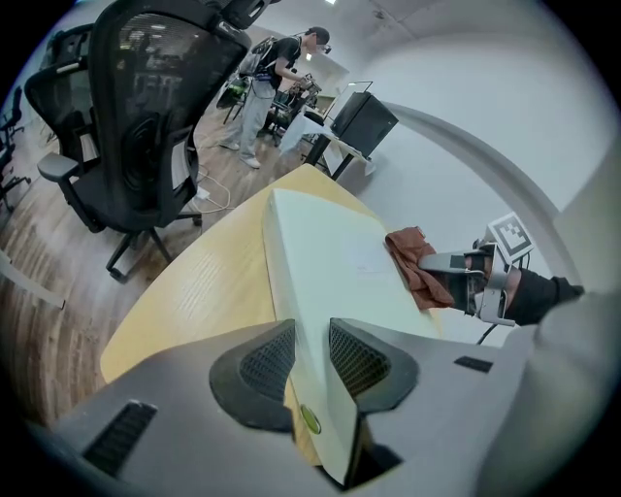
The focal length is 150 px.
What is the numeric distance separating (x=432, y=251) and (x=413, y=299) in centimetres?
8.9

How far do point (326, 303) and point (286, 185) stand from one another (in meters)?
0.265

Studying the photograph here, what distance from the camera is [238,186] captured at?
1217 millimetres

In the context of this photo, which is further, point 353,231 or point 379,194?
point 379,194

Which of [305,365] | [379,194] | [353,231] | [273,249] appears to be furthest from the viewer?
[379,194]

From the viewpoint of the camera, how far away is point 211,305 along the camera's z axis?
10.9cm

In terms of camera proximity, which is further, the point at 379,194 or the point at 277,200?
the point at 379,194

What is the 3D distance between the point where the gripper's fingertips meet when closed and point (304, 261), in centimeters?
4.8

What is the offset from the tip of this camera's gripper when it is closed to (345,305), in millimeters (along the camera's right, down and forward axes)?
(25, 3, 25)

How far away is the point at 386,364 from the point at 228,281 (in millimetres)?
140

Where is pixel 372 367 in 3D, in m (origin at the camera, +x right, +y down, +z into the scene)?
(0.032, 0.065, 0.063)

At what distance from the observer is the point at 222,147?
1443 millimetres

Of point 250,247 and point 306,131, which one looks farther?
point 306,131

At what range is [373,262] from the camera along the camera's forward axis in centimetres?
18.2

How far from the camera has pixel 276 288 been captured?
0.136 meters

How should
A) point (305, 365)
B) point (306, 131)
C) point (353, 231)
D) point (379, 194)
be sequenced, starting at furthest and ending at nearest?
point (379, 194) > point (306, 131) > point (353, 231) > point (305, 365)

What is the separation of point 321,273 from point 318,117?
1.880m

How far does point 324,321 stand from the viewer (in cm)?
10.8

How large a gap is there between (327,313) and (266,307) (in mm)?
61

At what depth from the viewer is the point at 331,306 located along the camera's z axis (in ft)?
0.419

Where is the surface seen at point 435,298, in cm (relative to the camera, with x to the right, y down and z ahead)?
(19.1, 8.0, 18.1)

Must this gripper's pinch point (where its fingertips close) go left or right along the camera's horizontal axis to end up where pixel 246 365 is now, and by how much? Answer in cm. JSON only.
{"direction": "left", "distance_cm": 4.0}

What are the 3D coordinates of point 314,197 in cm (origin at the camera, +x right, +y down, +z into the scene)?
(0.4, -7.1, 20.2)

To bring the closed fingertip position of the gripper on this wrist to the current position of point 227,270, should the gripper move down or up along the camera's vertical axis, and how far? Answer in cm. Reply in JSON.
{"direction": "up", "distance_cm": 3.0}

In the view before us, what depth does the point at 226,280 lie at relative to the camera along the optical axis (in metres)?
0.129

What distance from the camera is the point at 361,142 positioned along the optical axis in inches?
45.01

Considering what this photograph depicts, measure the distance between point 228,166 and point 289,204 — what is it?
1.620 metres
